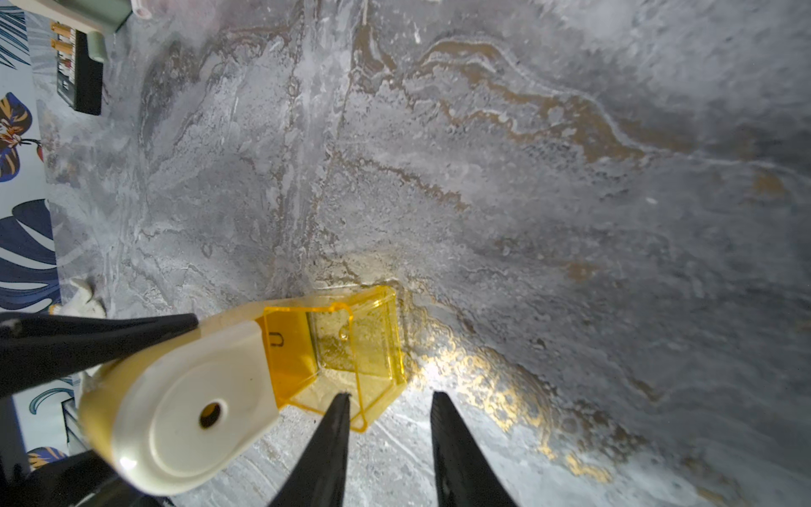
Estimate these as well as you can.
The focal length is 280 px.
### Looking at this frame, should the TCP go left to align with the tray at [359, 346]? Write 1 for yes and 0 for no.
1

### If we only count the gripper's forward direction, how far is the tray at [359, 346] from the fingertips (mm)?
About 36 millimeters

